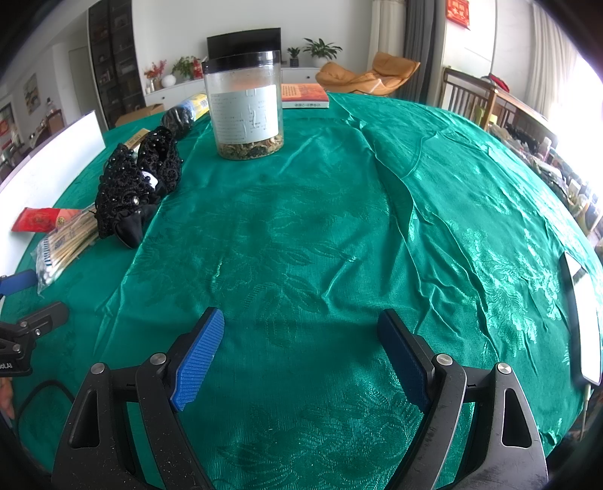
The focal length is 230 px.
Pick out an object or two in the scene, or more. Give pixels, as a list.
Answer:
- swab bag (64,245)

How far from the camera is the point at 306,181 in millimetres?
201

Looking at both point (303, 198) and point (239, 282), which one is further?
point (303, 198)

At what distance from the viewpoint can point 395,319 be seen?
0.312ft

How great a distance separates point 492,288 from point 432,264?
5.4cm

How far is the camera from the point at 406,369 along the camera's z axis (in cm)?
7.4

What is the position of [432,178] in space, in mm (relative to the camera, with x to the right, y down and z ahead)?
(143, -77, 214)

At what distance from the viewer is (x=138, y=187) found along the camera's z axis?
151 millimetres

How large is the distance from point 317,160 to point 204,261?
152mm

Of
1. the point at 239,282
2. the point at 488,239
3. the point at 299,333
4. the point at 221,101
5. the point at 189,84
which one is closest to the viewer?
the point at 299,333

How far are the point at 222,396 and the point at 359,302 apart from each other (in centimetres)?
8.7

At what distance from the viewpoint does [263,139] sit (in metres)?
0.22

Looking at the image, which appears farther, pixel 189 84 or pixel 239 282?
pixel 189 84

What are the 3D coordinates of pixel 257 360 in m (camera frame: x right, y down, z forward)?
(-0.020, 0.054, 0.103)

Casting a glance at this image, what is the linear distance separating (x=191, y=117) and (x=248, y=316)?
303 mm

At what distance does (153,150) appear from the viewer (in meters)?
0.17

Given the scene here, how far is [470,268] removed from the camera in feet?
0.44

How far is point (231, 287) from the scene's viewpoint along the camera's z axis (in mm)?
131
